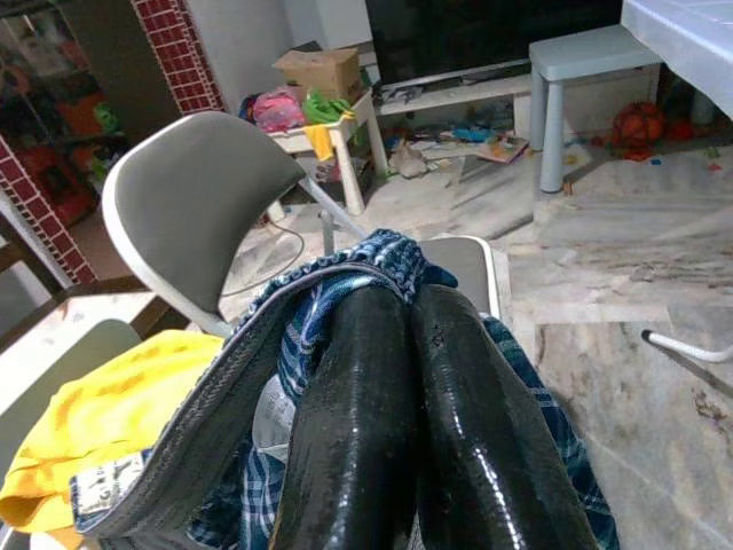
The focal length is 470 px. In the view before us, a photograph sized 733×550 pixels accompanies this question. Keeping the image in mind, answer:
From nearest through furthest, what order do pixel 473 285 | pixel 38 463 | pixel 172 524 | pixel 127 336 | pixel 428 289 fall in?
1. pixel 428 289
2. pixel 172 524
3. pixel 38 463
4. pixel 127 336
5. pixel 473 285

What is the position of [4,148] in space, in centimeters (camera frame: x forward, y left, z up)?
(107.6, 85.6, 29.1)

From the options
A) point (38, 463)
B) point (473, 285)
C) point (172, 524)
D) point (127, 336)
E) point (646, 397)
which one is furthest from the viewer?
point (646, 397)

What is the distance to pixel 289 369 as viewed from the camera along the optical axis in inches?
3.69

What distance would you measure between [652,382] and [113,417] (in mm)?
1034

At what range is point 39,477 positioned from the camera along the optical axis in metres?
0.295

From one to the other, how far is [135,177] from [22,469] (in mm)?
386

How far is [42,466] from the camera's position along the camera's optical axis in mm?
300

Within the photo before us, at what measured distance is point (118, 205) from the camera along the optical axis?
21.04 inches

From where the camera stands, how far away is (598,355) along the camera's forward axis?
3.525 ft

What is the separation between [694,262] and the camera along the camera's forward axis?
1.256m

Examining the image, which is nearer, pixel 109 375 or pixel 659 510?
pixel 109 375

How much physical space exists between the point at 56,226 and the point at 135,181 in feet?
2.559

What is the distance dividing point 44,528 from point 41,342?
2.519 feet

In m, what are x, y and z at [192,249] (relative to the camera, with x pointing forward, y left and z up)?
(0.588, 0.226, 0.030)

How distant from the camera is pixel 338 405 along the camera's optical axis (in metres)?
0.060

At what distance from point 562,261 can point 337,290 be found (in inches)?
56.23

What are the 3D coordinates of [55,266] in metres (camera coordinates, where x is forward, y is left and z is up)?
(1.106, 0.758, 0.016)

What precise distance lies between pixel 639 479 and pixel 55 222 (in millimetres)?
1425

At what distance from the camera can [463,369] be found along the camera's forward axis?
0.065 metres

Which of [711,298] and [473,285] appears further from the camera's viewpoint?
[711,298]

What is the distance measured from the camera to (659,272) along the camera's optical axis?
1257mm

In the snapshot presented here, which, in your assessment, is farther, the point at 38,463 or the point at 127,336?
the point at 127,336
